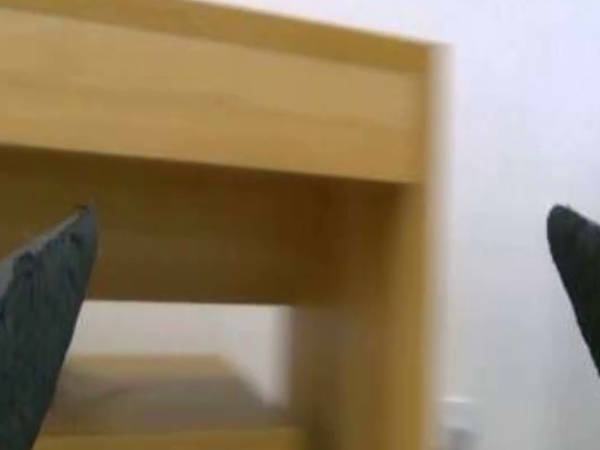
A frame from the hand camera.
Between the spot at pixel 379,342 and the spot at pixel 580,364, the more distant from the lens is the spot at pixel 580,364.
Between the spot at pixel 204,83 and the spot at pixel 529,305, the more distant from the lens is the spot at pixel 529,305.
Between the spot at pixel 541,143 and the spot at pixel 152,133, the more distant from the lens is the spot at pixel 541,143.
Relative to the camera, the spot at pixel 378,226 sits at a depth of 55.4 centimeters.
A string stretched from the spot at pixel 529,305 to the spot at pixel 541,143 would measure 33.8 centimeters.
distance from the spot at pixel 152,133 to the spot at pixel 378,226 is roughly 23.5 centimeters
